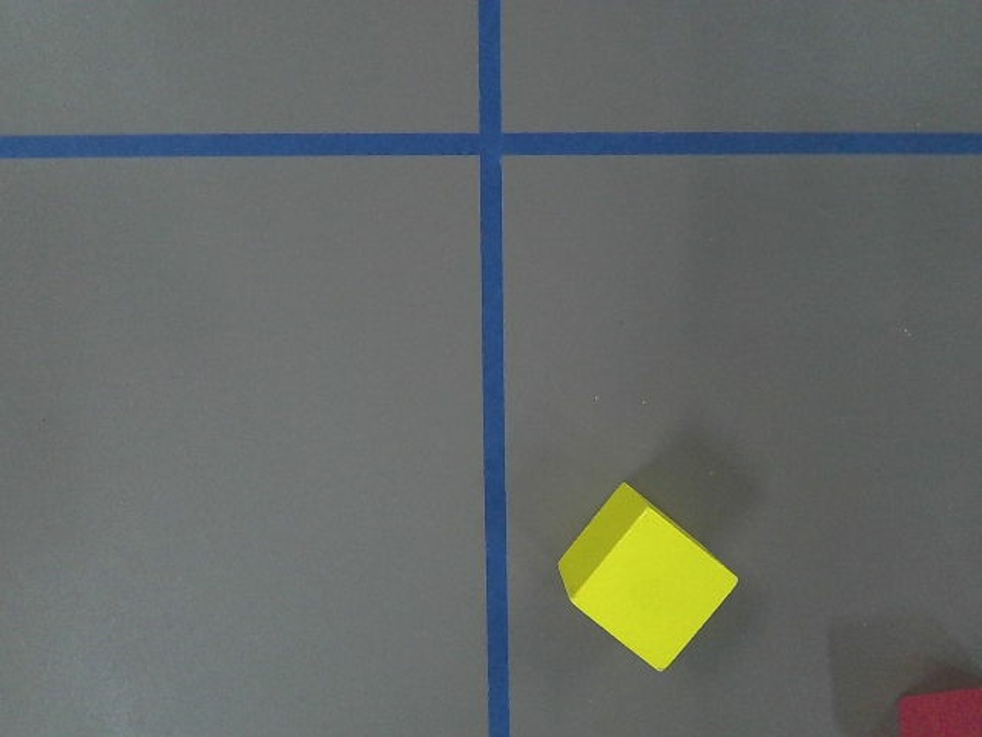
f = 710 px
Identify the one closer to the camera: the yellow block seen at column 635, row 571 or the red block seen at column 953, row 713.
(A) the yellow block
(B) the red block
(A)
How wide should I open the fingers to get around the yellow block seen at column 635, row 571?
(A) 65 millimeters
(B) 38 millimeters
(A)
